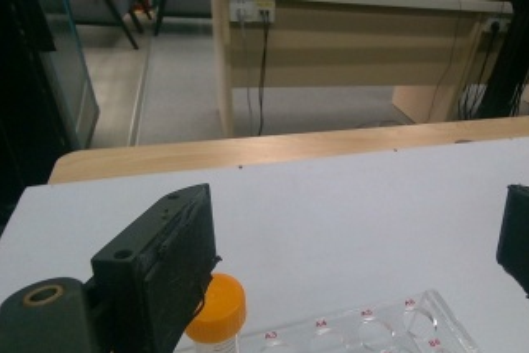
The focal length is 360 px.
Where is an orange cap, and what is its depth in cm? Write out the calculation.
Location: (216, 324)
Edge pixels: (206, 342), (237, 280)
Size in pixels = sqrt((237 - 206)**2 + (342 - 280)**2) = 69 px
True size ~ 2.2 cm
Distance from the camera = focal length * true size / size in pixels = 360 * 2.2 / 69 = 11.5 cm
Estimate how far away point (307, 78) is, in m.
1.582
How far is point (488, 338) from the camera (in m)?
0.254
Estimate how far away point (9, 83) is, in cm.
102.6
